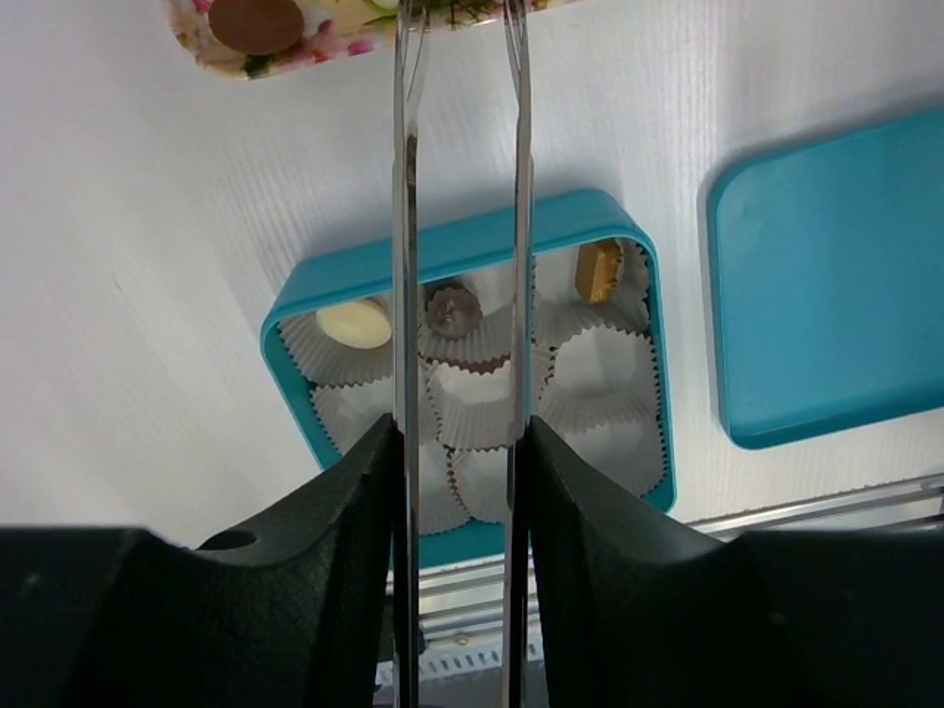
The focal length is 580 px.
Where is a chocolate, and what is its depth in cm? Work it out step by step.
Position in the image: (257, 28)
Opposite edges: (211, 28), (303, 28)
Apparent size = 303 - 211 = 92 px
Physical size ≈ 3.6 cm
Depth = focal length * physical size / apparent size = 580 * 3.6 / 92 = 22.7 cm
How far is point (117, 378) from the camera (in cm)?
33.7
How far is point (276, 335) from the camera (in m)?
0.28
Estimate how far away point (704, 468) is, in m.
0.39
